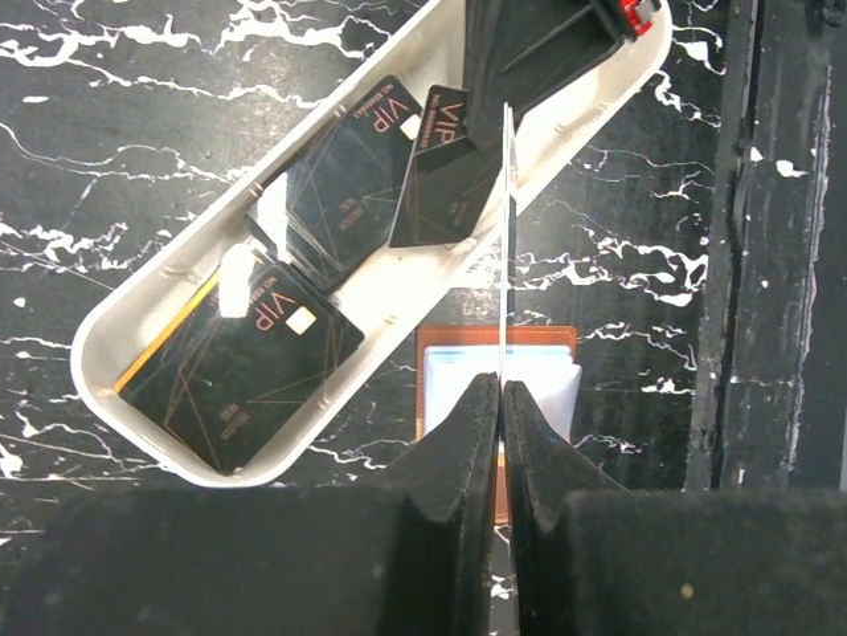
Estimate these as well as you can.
### If you stood where the camera is, facing the same way, which way, left or right, would you turn your head to look straight at the credit card near (256, 343)?
(A) left
(B) right
A

### If I flick the credit card near (256, 343) sideways toward whichever left-or-right border of the image is farthest, does it go right or left?
(A) left
(B) right
B

